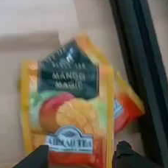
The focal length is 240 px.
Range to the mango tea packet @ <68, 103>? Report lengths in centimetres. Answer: 17.6 cm
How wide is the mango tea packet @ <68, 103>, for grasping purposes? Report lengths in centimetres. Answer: 6.9 cm
